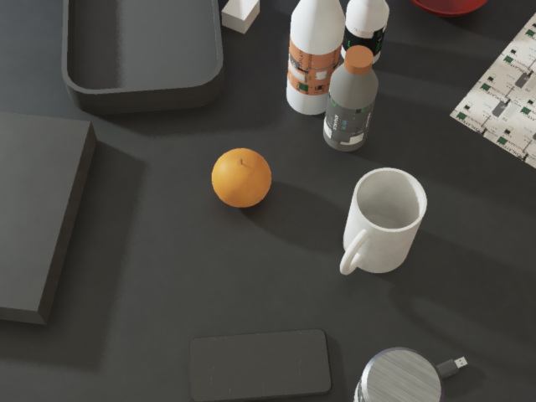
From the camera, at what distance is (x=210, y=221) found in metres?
0.879

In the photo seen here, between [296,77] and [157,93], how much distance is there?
168 mm

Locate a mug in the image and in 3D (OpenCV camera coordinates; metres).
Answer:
(385, 209), at (0.133, 0.010, 0.869)

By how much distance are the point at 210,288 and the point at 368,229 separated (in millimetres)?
189

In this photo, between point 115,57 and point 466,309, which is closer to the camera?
point 466,309

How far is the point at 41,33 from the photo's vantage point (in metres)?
1.009

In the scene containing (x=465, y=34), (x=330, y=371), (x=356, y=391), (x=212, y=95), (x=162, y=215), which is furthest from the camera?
(x=465, y=34)

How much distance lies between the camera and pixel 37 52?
0.994 m

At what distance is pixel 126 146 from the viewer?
926 mm

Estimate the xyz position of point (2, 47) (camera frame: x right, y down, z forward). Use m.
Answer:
(-0.345, -0.200, 0.997)

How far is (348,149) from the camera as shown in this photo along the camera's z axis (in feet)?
3.035

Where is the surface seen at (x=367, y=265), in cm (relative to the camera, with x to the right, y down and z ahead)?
(10.9, 7.0, 84.0)

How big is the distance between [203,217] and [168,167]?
7.9cm

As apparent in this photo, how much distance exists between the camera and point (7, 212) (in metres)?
0.836

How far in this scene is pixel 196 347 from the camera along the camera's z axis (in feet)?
2.620

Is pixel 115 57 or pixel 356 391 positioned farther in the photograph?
pixel 115 57

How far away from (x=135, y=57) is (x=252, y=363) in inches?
17.04

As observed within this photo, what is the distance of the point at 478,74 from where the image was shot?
98.9cm
